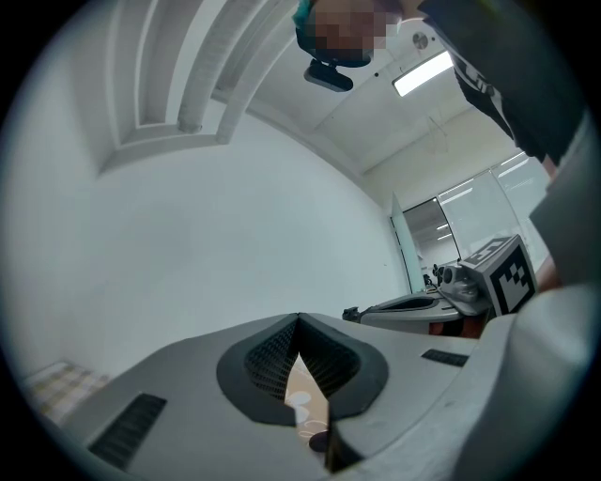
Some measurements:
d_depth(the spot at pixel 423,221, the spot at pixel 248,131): 1.5 meters.
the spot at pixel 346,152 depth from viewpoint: 2.3 meters.
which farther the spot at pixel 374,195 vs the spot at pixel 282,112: The spot at pixel 374,195.
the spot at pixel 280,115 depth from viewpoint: 1.5 meters.
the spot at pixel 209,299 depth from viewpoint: 0.4 meters.
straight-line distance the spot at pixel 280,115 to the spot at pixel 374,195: 2.2 meters.
